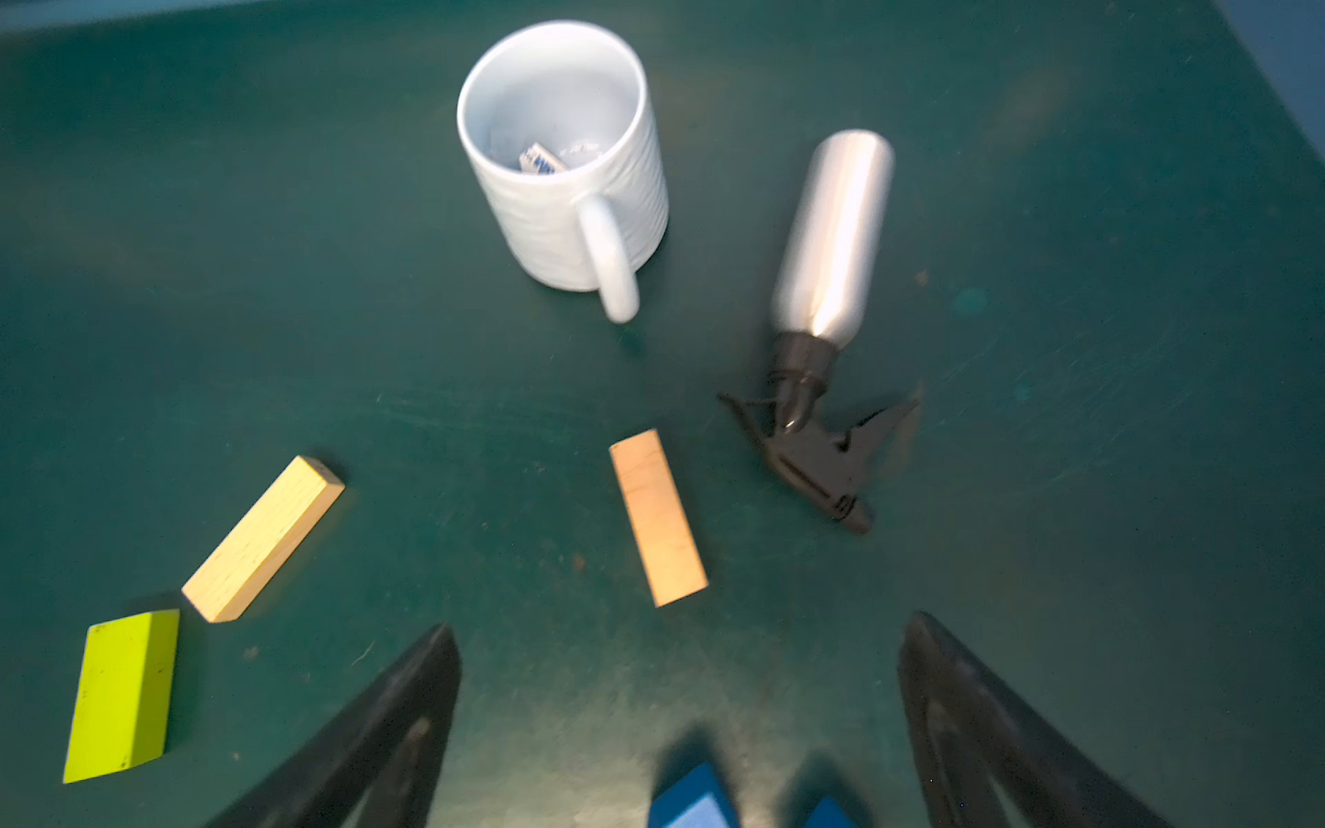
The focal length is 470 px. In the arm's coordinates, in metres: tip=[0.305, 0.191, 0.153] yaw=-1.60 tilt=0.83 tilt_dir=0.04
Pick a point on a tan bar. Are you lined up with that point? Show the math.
Tan bar: at (658, 518)
Where the gripper would land if lowered vertically: (683, 600)
Gap right in the picture ≈ -0.011 m
Gap up in the picture ≈ 0.035 m
Picture right, in the arm's axes = (cos(yaw), sin(yaw)) = (cos(-1.60), sin(-1.60)) = (-0.029, -1.000)
Picture up, in the arm's axes = (-sin(yaw), cos(yaw)) = (1.000, -0.029)
Move = gap right × picture right + gap up × picture up = -0.011 × (-0.029, -1.000) + 0.035 × (1.000, -0.029) = (0.035, 0.010) m
Goal = tip + move = (0.305, 0.191) + (0.035, 0.010) = (0.340, 0.201) m
Length of the move = √(0.035² + 0.010²) = 0.036 m
Lined up (within 0.02 m)? 0.036 ≥ 0.02, so no
